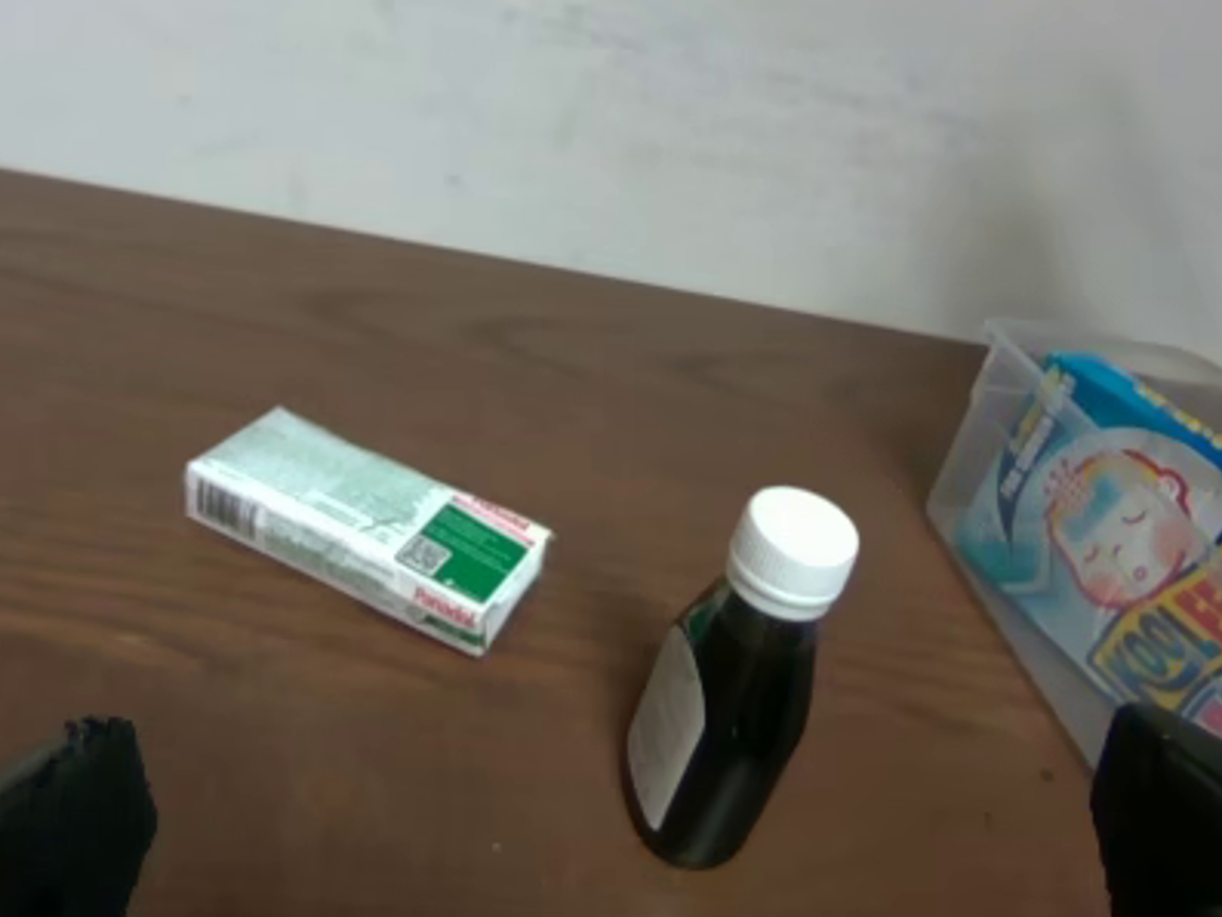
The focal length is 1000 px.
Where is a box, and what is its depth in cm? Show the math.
Position in the image: (423, 549)
Edge pixels: (218, 449), (521, 599)
Apparent span = sqrt((521 - 218)**2 + (599 - 449)**2) = 338 px
Physical span ~ 12.2 cm
Distance from the camera = focal length * physical span / apparent span = 1000 * 12.2 / 338 = 36.1 cm
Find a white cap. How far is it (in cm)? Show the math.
Position in the image: (792, 549)
Edge pixels: (763, 611), (820, 495)
Apparent span = sqrt((820 - 763)**2 + (611 - 495)**2) = 129 px
Physical span ~ 3.4 cm
Distance from the camera = focal length * physical span / apparent span = 1000 * 3.4 / 129 = 26.4 cm
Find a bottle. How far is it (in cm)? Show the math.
Position in the image: (724, 703)
Edge pixels: (662, 646), (807, 704)
Apparent span = sqrt((807 - 662)**2 + (704 - 646)**2) = 156 px
Physical span ~ 4.2 cm
Distance from the camera = focal length * physical span / apparent span = 1000 * 4.2 / 156 = 26.9 cm
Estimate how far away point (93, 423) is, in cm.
39.5
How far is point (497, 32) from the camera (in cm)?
54.3
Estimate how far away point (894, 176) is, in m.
0.614
